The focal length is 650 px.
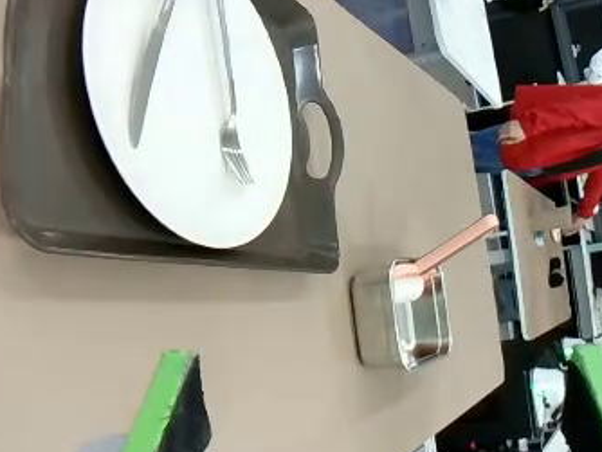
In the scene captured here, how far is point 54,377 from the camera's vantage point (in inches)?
14.53

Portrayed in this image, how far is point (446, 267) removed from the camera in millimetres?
1031

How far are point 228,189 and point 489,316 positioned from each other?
2.763ft

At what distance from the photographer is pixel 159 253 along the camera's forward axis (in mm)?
455

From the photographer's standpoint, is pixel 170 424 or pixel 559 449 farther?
pixel 559 449

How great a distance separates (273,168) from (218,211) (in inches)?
3.65

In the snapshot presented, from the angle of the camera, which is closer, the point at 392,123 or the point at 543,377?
the point at 392,123

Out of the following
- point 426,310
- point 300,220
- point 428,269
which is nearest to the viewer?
point 300,220

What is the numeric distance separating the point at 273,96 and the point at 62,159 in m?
0.249

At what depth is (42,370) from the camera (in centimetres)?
36.3

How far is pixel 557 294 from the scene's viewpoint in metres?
2.719

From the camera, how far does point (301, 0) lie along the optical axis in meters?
0.736

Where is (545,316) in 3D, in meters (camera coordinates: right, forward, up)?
(0.939, 2.405, -0.360)

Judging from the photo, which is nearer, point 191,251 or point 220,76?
point 191,251

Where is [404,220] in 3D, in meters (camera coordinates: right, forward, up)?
(0.143, 0.903, 0.007)

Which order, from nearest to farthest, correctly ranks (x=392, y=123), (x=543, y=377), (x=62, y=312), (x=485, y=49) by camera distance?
1. (x=62, y=312)
2. (x=392, y=123)
3. (x=485, y=49)
4. (x=543, y=377)

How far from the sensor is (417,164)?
99.5cm

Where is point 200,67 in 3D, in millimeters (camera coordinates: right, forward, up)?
(-84, 522, 128)

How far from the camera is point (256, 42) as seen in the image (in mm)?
588

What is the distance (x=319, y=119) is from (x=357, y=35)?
20.0 centimetres

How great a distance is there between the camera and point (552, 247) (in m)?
2.682

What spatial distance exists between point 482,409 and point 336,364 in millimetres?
1586

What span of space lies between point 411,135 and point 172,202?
0.604 meters
